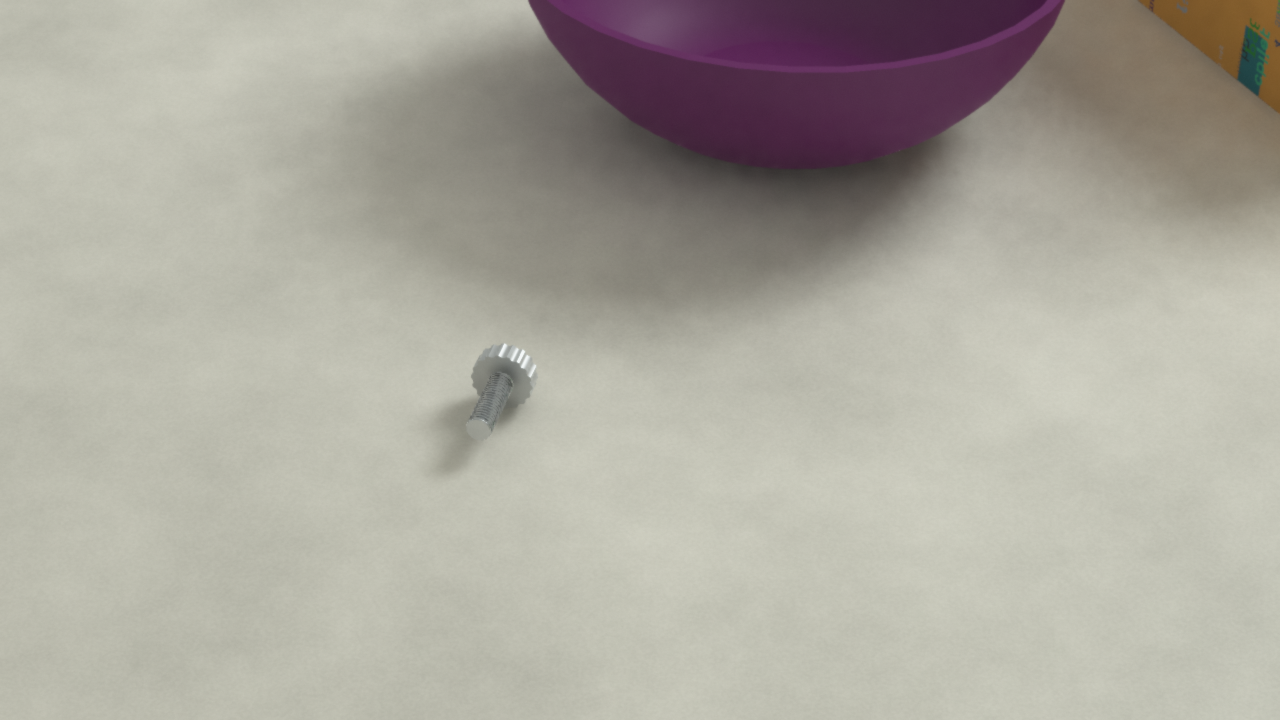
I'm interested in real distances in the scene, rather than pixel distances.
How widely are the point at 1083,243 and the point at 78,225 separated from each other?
0.251 m

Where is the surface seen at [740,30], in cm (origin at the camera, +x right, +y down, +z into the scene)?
(2.8, -9.2, 77.0)

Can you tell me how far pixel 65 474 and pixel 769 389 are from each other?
0.523ft

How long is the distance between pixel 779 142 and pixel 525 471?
0.122 metres

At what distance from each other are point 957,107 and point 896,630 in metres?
0.169

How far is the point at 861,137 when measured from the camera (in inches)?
26.76

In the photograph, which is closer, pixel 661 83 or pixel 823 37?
pixel 661 83

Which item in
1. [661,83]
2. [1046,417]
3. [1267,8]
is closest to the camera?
[1046,417]

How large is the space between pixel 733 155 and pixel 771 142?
1.7 centimetres

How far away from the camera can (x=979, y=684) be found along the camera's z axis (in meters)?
0.552

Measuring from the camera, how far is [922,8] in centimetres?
76.3

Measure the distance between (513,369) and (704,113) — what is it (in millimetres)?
93

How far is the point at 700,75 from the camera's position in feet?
2.173

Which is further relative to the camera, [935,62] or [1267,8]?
[1267,8]

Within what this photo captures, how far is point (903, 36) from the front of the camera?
30.01 inches

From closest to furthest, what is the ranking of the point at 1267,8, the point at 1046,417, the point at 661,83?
the point at 1046,417
the point at 661,83
the point at 1267,8

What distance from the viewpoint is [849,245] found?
2.254ft

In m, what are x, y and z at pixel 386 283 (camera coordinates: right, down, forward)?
(-0.061, -0.019, 0.669)

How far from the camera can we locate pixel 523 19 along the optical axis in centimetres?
78.4

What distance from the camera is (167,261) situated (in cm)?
67.6

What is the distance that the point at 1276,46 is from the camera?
73.9 cm

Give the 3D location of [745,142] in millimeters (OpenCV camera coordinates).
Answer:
(26, -54, 682)
